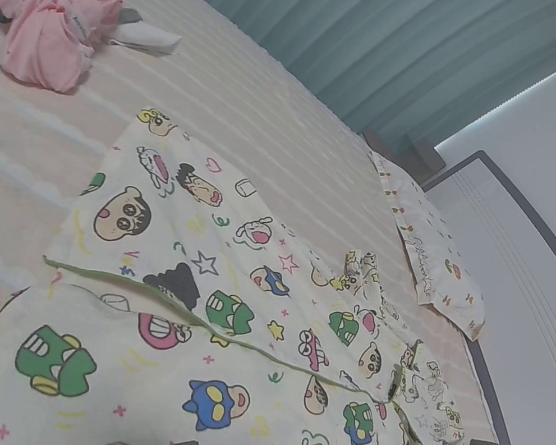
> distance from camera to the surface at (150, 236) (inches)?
9.7 in
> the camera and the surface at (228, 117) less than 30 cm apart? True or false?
False
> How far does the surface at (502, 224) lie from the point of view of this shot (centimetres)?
98.7 cm
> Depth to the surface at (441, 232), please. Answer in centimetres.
98.9 cm
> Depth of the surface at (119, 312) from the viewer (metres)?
0.191 m
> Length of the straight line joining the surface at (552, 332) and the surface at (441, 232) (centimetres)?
53.1 cm
